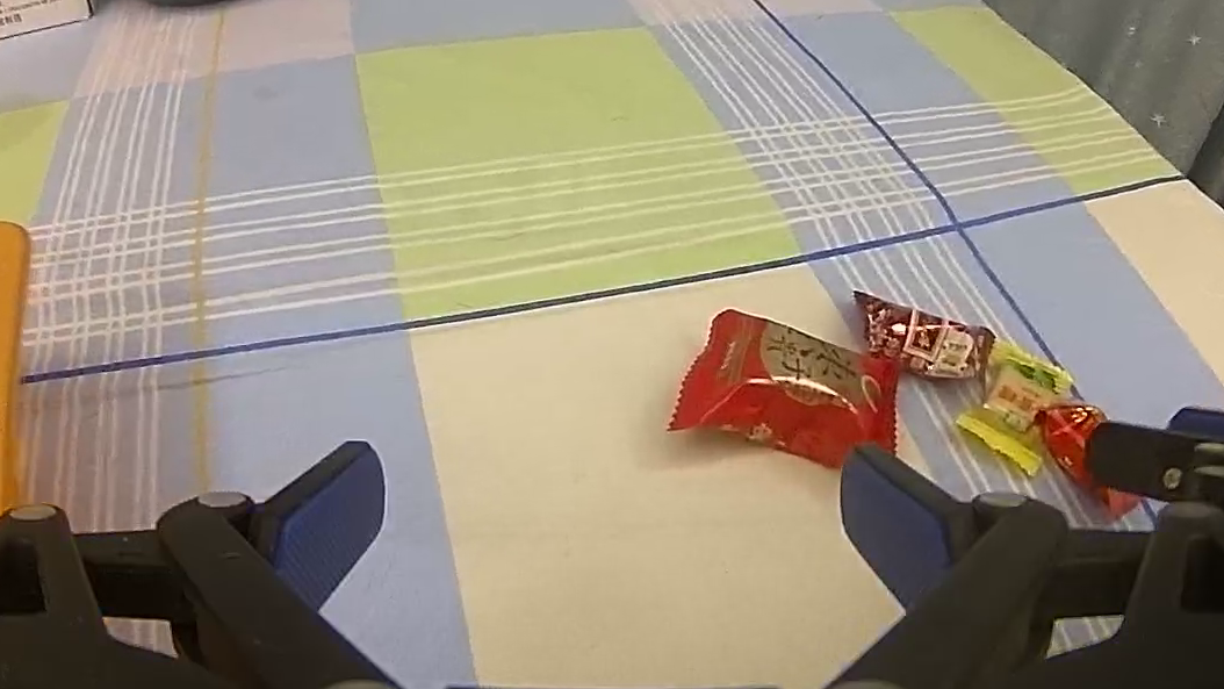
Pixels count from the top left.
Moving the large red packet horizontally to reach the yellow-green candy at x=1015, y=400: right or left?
right
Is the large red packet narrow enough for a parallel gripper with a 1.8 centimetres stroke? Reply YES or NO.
NO
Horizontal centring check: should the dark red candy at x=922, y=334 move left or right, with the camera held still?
left
